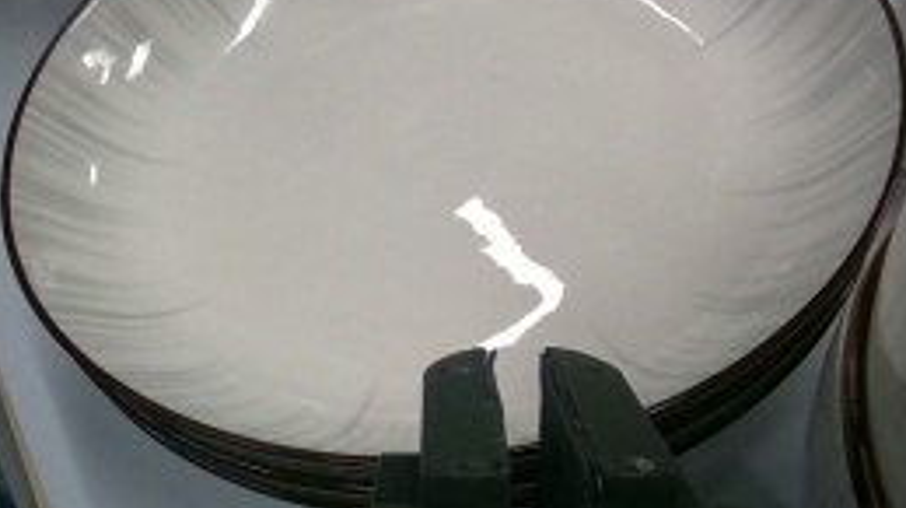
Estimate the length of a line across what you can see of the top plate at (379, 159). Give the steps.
Physical size ≈ 16.9 cm
Edge pixels: (5, 201), (879, 201)
Size in pixels = 879 - 5 = 874 px
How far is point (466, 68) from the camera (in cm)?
19.8
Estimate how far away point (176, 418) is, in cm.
11.4
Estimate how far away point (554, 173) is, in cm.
17.6
